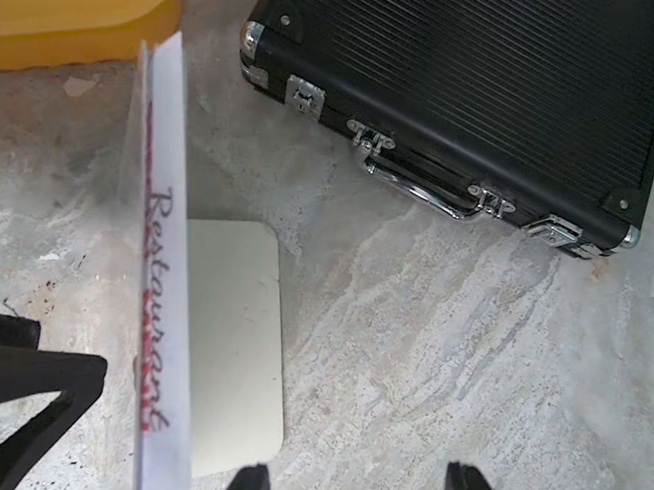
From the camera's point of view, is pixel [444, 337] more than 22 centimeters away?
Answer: Yes.
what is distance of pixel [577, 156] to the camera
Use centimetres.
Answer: Pixel [577, 156] sits about 33.0 centimeters away.
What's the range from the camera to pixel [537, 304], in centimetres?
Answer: 37.7 centimeters.
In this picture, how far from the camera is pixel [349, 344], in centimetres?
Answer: Close to 34.7 centimeters.
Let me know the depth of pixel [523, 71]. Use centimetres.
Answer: Approximately 33.3 centimeters.
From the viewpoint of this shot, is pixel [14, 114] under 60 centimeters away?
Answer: Yes.
